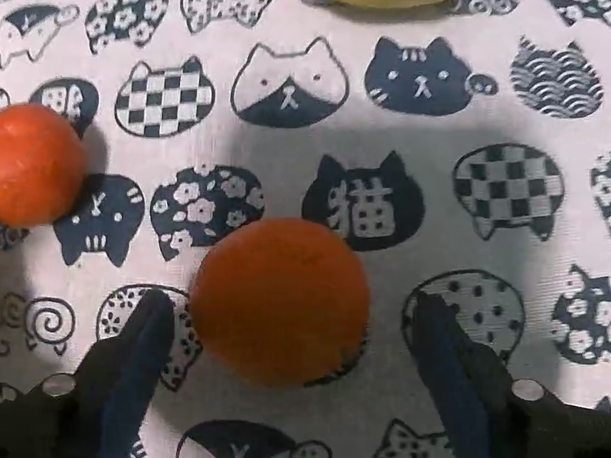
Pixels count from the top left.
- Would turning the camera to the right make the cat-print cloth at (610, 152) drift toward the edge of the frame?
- No
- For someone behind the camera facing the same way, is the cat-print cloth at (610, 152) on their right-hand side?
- Yes
